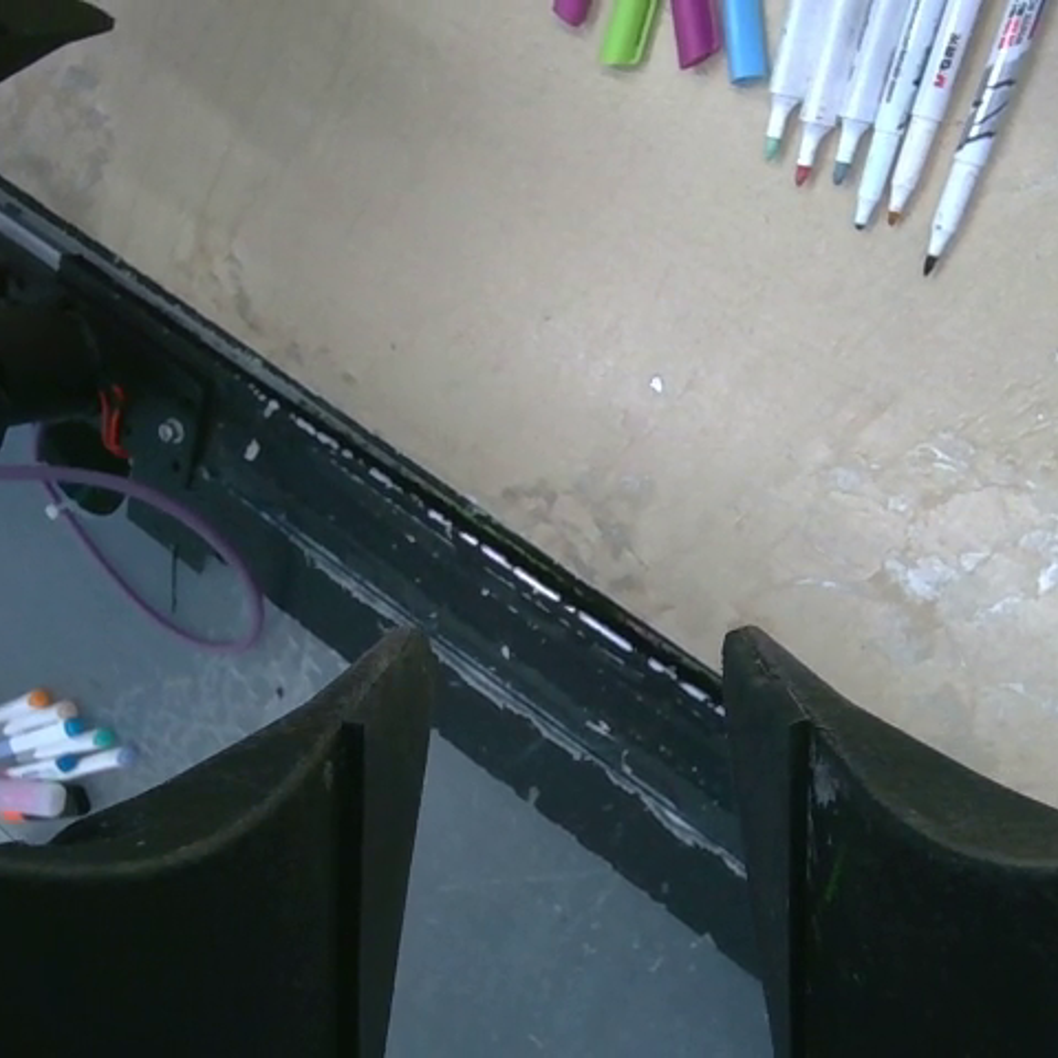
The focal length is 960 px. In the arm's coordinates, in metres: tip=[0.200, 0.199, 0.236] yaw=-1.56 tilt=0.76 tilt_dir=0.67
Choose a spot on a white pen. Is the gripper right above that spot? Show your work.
White pen: pixel (999, 87)
Spot straight below the gripper: (904, 413)
Offset right in the image ≈ 0.021 m
Offset up in the image ≈ 0.103 m
Image right, in the arm's axes = (cos(yaw), sin(yaw)) = (cos(-1.56), sin(-1.56)) = (0.011, -1.000)
Image up, in the arm's axes = (-sin(yaw), cos(yaw)) = (1.000, 0.011)
Move = offset right · image right + offset up · image up = 0.021 · (0.011, -1.000) + 0.103 · (1.000, 0.011) = (0.103, -0.020) m
Goal = tip + move = (0.200, 0.199) + (0.103, -0.020) = (0.303, 0.179) m
Distance to move = √(0.103² + (-0.020)²) = 0.105 m
Lined up (within 0.02 m)? 0.105 ≥ 0.02, so no
